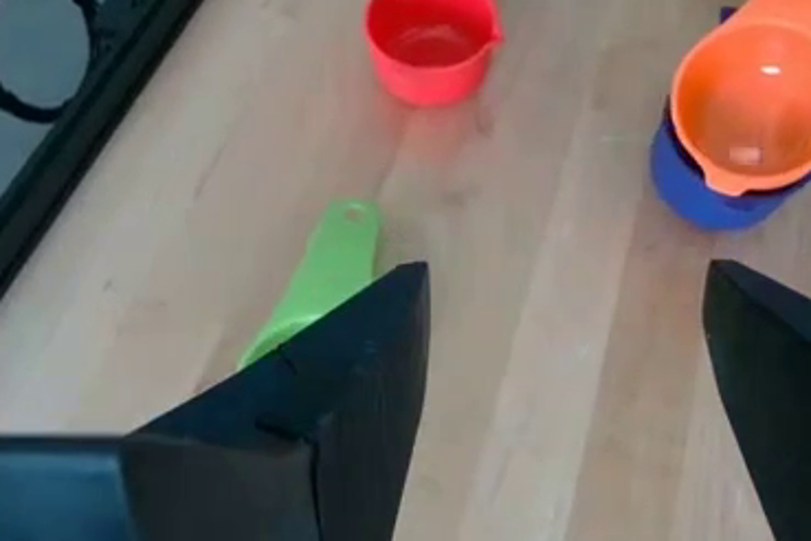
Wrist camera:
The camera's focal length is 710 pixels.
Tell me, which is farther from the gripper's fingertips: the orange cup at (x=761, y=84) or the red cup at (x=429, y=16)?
red cup
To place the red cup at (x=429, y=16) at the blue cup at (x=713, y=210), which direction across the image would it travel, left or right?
right
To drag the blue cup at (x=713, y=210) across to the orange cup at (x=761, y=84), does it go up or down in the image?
up
